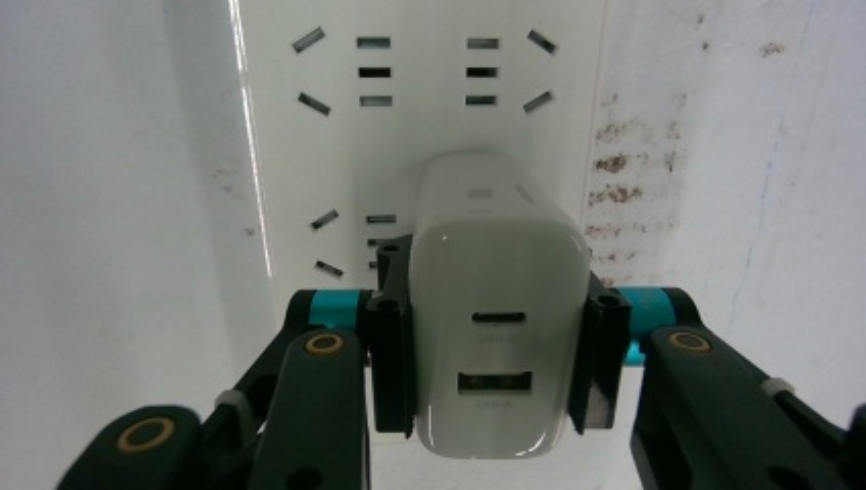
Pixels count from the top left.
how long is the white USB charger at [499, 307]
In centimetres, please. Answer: About 6.9 cm.
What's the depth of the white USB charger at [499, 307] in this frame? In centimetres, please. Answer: About 7.5 cm.
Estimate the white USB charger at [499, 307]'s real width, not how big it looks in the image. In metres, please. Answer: About 0.029 m.
